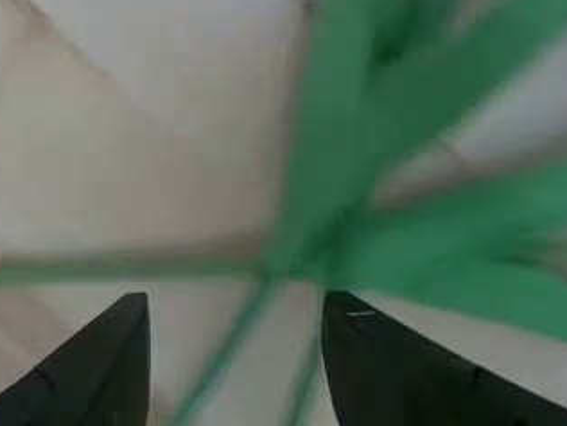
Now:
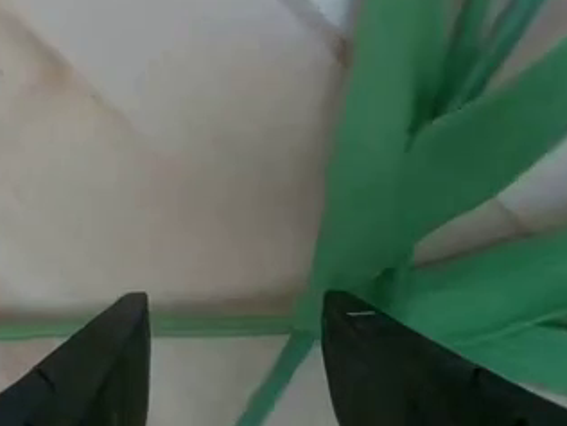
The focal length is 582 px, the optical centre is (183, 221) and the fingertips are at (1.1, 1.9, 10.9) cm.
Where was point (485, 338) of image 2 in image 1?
[431, 272]
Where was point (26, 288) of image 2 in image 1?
[8, 236]
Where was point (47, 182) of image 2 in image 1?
[29, 133]
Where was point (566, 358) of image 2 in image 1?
[507, 293]
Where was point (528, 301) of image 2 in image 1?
[472, 239]
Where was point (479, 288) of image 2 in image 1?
[427, 222]
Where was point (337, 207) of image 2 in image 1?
[301, 155]
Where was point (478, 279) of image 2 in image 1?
[425, 214]
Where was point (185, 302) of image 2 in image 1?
[159, 246]
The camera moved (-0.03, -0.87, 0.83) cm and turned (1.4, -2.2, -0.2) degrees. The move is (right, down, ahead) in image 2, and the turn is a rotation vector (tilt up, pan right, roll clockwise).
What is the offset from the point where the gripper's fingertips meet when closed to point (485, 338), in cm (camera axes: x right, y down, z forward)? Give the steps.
In image 1: (431, 272)
Lens distortion: small
With the camera's turn undone = (431, 272) rotated by (-1.4, 2.2, 0.2) degrees = (458, 288)
Parallax in y = 288 − 338 = -50 px
Pixels from centre = 288 − 221 = 67 px
Depth = (focal length × move down − pixels from centre × move ahead) / parallax = (582 × (-0.87) − 67 × 0.83) / (-50) = (-506.34 − 55.61) / (-50) = -561.95 / (-50) = 11.2 cm
Right of the camera = (x − centre x) × depth / focal length = (485 − 183) × 11.2 / 582 = 5.8 cm
Down from the camera = (y − centre y) × depth / focal length = (338 − 221) × 11.2 / 582 = 2.3 cm
Offset = (right, down, depth) − fingertips = (5.8, 2.3, 11.2) − (1.1, 1.9, 10.9) = (4.7, 0.4, 0.3) cm
Between the fingers? maybe
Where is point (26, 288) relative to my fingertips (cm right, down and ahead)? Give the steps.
In image 1: (8, 236)
Lens distortion: small
With the camera's turn undone = (8, 236) rotated by (-1.4, 2.2, 0.2) degrees = (32, 249)
Parallax in y = 249 − 288 = -39 px
Pixels from centre = 249 − 221 = 28 px
Depth = (focal length × move down − pixels from centre × move ahead) / parallax = (582 × (-0.87) − 28 × 0.83) / (-39) = (-506.34 − 23.24) / (-39) = -529.58 / (-39) = 13.6 cm
Right of the camera = (x − centre x) × depth / focal length = (26 − 183) × 13.6 / 582 = -3.7 cm
Down from the camera = (y − centre y) × depth / focal length = (288 − 221) × 13.6 / 582 = 1.6 cm
Offset = (right, down, depth) − fingertips = (-3.7, 1.6, 13.6) − (1.1, 1.9, 10.9) = (-4.8, -0.3, 2.7) cm
Between the fingers? no
